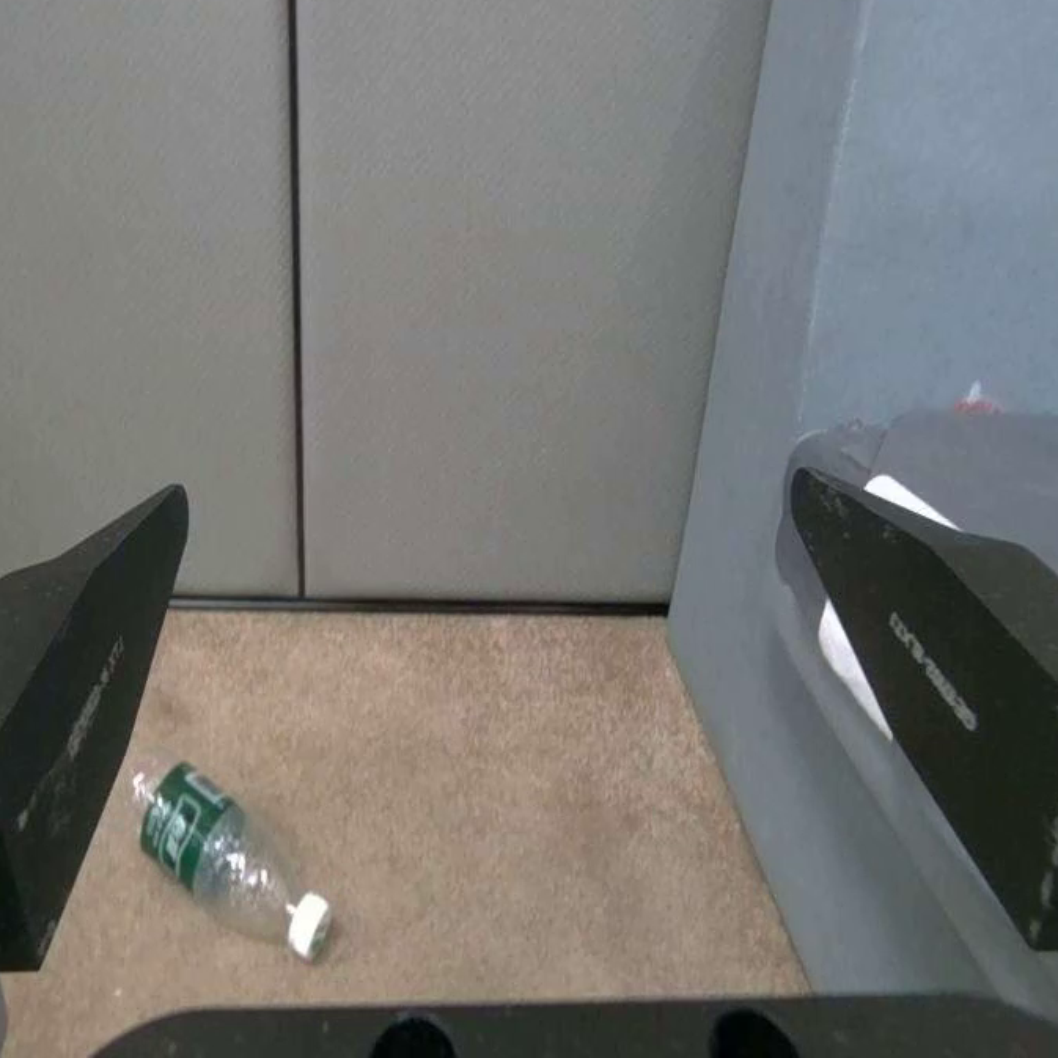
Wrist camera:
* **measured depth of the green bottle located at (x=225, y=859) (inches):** 21.8
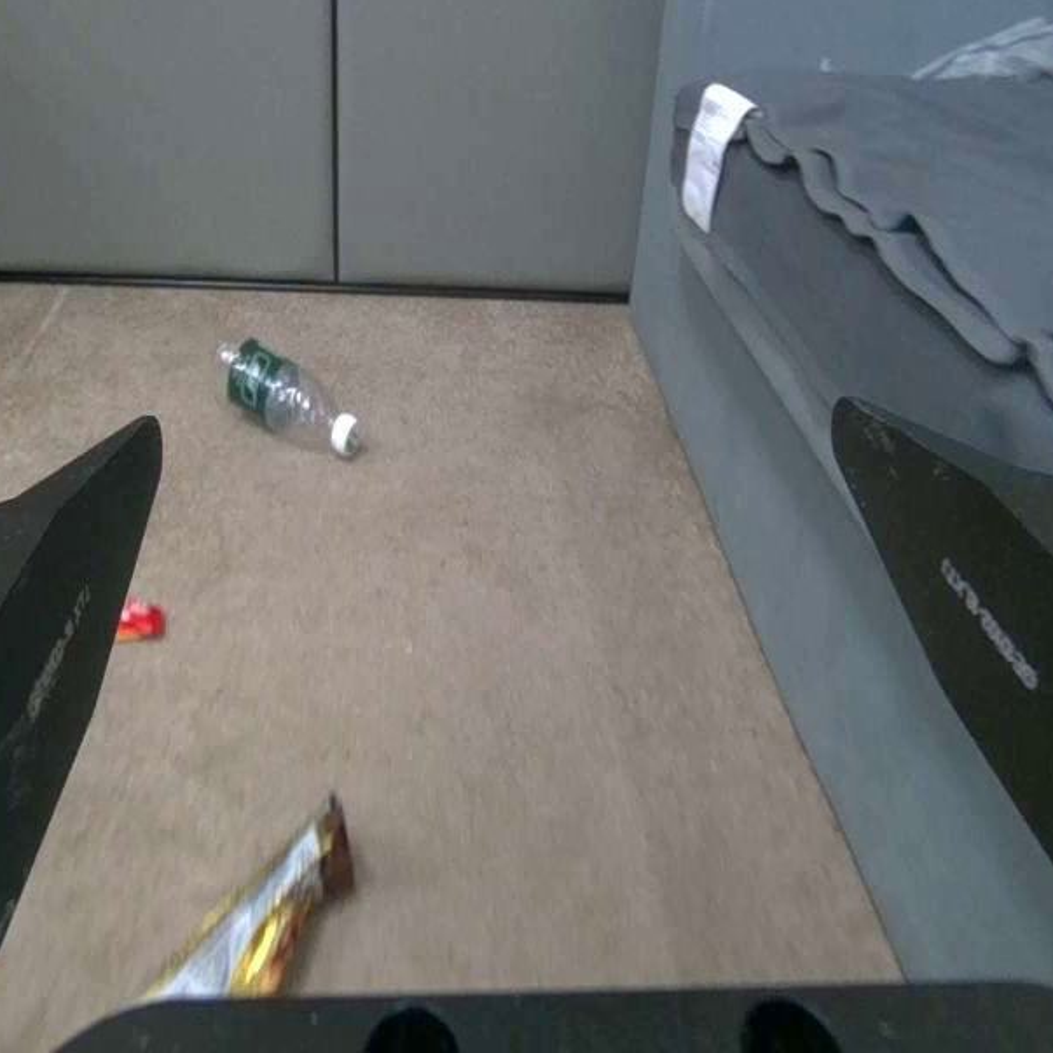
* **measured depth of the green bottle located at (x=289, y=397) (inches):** 35.3
